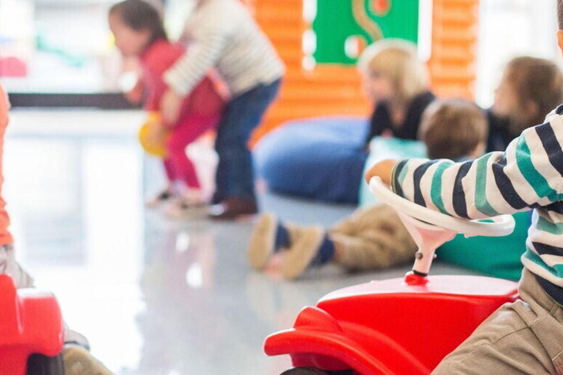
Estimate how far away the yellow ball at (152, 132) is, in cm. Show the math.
Edge pixels: (153, 111), (151, 155)
Real size ≈ 16.1 cm
Size in the image = √((153 − 151)² + (155 − 111)²) = 44 px
Focal length ≈ 1080 px
Depth = focal length × real size ÷ size in the image = 1080 × 16.1 ÷ 44 = 395.2 cm
